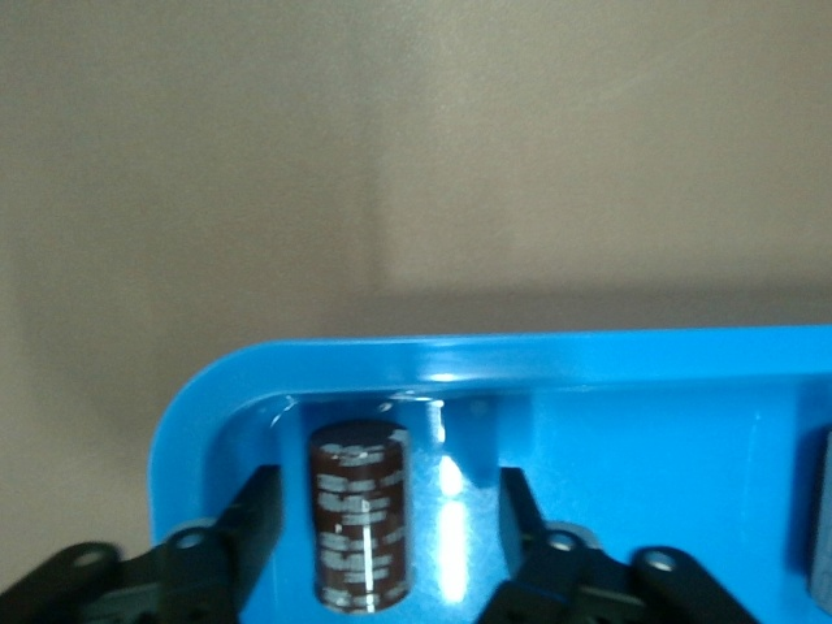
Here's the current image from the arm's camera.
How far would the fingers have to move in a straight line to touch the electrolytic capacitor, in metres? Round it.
approximately 0.04 m
